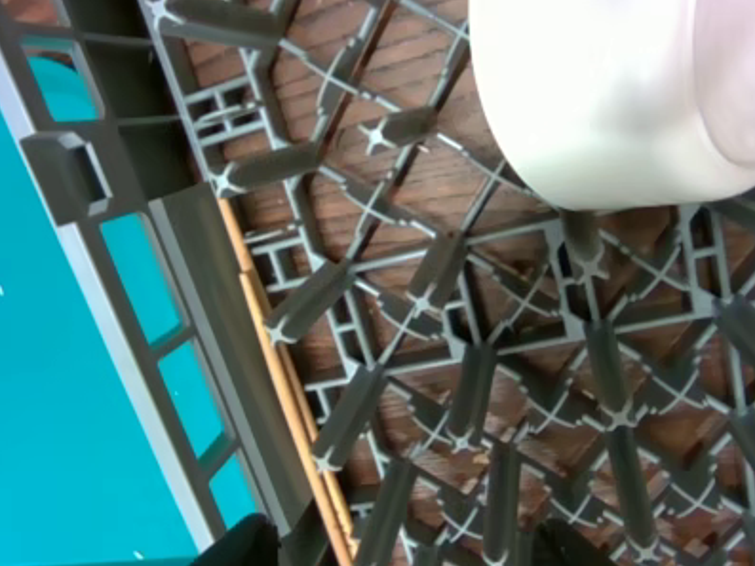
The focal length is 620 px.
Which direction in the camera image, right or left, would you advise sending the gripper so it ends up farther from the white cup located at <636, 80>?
left
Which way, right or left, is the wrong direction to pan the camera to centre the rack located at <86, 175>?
right
